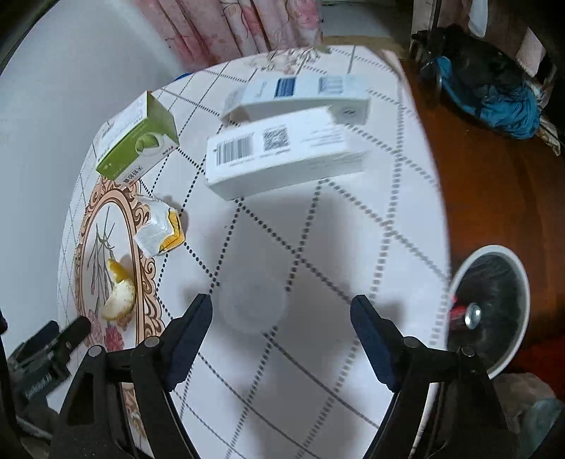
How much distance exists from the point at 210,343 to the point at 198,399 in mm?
60

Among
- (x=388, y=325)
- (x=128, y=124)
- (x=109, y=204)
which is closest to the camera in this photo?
(x=388, y=325)

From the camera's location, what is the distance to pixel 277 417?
0.12 m

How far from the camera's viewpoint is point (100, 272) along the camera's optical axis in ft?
0.66

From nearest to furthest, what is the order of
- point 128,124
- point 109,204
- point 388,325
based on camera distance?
point 388,325 → point 128,124 → point 109,204

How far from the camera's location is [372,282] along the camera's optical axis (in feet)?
0.43

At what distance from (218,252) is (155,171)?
5.21 inches

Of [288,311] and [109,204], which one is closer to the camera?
[288,311]

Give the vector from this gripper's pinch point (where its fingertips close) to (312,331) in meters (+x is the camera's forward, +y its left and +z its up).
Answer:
(0.006, -0.020, -0.024)

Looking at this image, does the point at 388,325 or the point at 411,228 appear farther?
the point at 411,228

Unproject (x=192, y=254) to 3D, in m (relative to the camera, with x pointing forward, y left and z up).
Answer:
(0.169, 0.073, -0.012)

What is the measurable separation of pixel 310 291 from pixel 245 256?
0.173 ft

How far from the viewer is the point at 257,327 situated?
144mm

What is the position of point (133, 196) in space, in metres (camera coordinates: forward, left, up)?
(0.207, 0.172, 0.050)

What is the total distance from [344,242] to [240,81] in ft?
0.73

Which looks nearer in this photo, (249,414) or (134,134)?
(249,414)

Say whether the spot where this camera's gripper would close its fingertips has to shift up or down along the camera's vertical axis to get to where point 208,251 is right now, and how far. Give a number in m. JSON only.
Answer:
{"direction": "up", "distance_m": 0.027}

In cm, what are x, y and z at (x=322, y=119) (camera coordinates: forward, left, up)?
(13.0, -2.8, 8.2)

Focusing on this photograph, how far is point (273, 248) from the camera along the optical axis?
154 mm

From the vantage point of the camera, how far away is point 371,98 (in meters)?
0.16

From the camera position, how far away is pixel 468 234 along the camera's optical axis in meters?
0.48

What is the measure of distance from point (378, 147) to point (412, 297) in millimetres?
117

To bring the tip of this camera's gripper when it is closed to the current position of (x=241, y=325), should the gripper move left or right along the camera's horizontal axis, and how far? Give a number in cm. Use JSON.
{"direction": "left", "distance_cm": 3.0}

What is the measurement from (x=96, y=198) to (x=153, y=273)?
0.641 feet

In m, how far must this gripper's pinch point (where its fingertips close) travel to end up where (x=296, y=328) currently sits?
0.03

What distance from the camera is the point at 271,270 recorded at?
0.494ft

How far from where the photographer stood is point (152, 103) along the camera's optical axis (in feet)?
0.56
